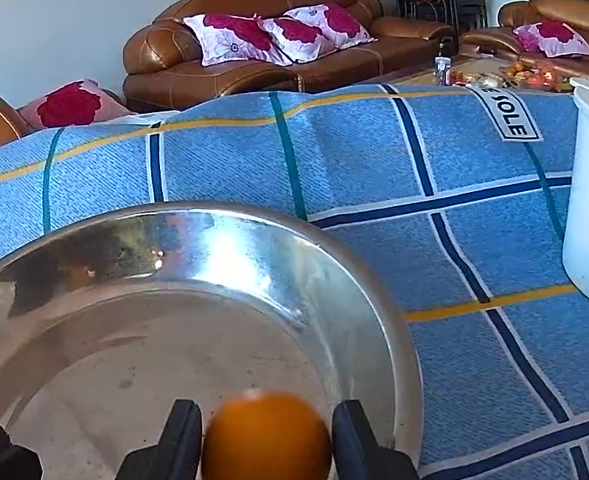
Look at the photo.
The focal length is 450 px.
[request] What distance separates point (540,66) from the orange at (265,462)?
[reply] 2.120 m
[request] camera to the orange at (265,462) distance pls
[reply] 0.096 m
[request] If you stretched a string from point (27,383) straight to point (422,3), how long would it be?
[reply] 3.903 m
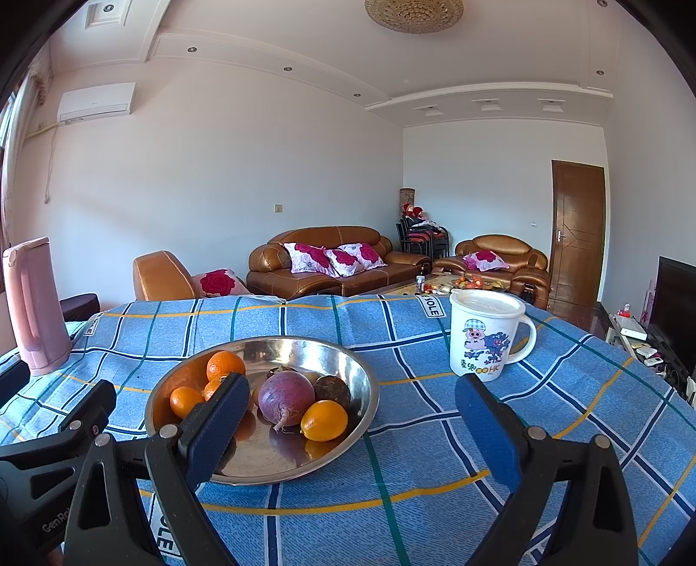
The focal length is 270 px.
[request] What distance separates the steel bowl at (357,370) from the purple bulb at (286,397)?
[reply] 0.088 m
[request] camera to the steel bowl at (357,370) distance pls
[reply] 0.277 m
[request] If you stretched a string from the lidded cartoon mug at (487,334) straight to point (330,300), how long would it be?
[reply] 0.250 m
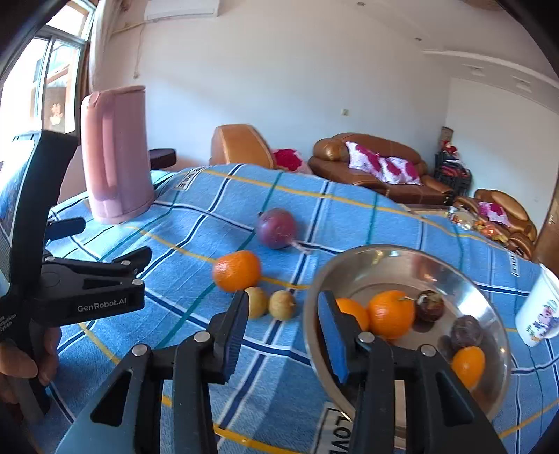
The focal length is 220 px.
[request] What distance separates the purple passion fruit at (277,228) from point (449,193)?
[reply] 3.467 m
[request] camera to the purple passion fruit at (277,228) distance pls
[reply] 0.253 m
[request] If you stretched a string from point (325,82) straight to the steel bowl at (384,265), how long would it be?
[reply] 2.695 m
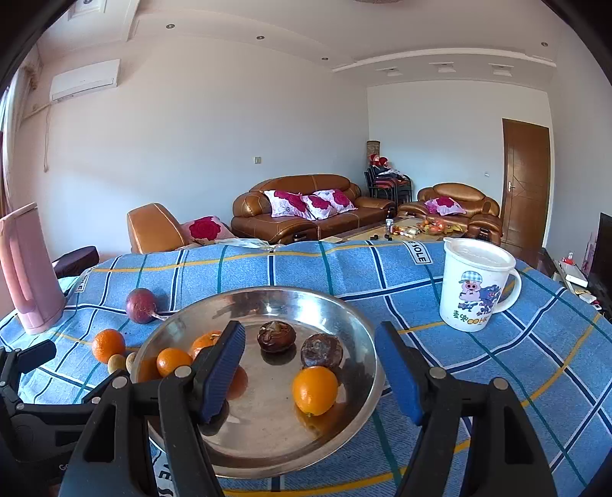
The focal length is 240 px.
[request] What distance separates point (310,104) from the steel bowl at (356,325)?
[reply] 3.655 m
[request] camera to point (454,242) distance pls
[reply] 0.265 m
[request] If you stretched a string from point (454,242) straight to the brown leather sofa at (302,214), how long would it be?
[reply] 2.218 m
